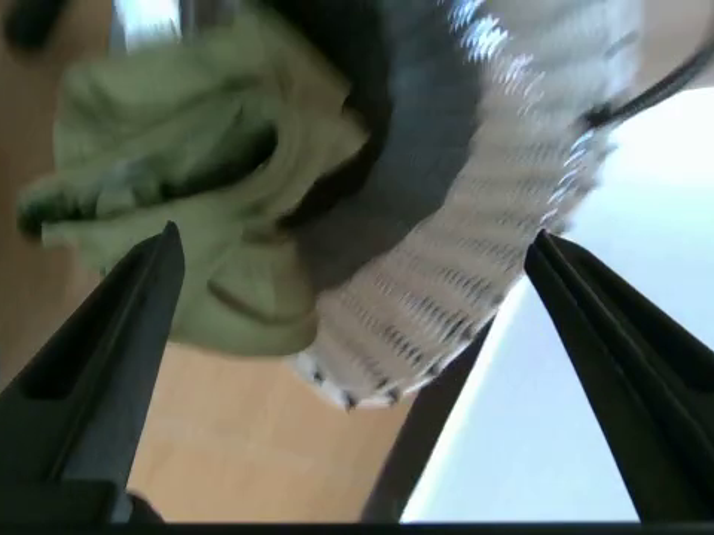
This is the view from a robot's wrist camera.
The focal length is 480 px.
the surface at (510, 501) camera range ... 724 mm.
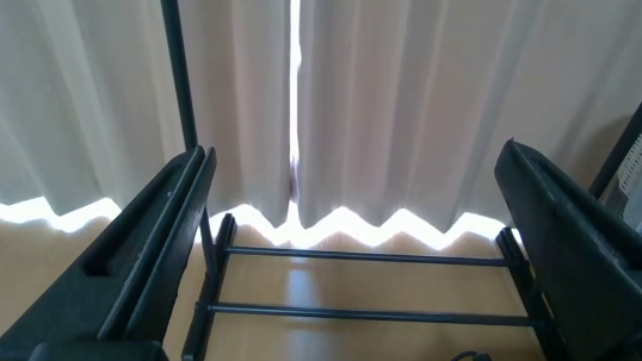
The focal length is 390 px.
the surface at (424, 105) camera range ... 804 mm.
